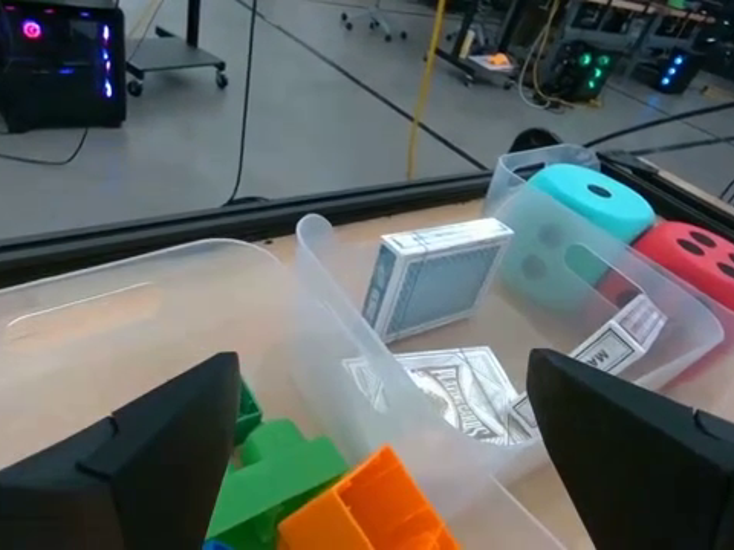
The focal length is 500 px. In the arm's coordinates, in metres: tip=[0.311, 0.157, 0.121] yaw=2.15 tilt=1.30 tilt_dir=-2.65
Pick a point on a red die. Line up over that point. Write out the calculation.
Red die: at (707, 275)
Going straight down, the gripper lands at: (301, 529)
Error right in the image: about 0.221 m
Error up in the image: about 0.155 m
Image right, in the arm's axes = (cos(yaw), sin(yaw)) = (cos(2.15), sin(2.15)) = (-0.547, 0.837)
Image up, in the arm's axes = (-sin(yaw), cos(yaw)) = (-0.837, -0.547)
Move = error right * image right + error up * image up = 0.221 * (-0.547, 0.837) + 0.155 * (-0.837, -0.547) = (-0.251, 0.100) m
New position = tip + move = (0.311, 0.157) + (-0.251, 0.100) = (0.060, 0.257) m
Length of the move = sqrt((-0.251)^2 + 0.100^2) = 0.270 m
Lined up already (within 0.02 m)? 0.270 >= 0.02, so no
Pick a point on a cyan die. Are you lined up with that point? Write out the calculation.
Cyan die: at (583, 207)
Going straight down, the gripper lands at: (301, 529)
Error right in the image: about 0.165 m
Error up in the image: about 0.211 m
Image right, in the arm's axes = (cos(yaw), sin(yaw)) = (cos(2.15), sin(2.15)) = (-0.547, 0.837)
Image up, in the arm's axes = (-sin(yaw), cos(yaw)) = (-0.837, -0.547)
Move = error right * image right + error up * image up = 0.165 * (-0.547, 0.837) + 0.211 * (-0.837, -0.547) = (-0.267, 0.023) m
New position = tip + move = (0.311, 0.157) + (-0.267, 0.023) = (0.044, 0.180) m
Length of the move = sqrt((-0.267)^2 + 0.023^2) = 0.268 m
Lined up (within 0.02 m)? 0.268 >= 0.02, so no
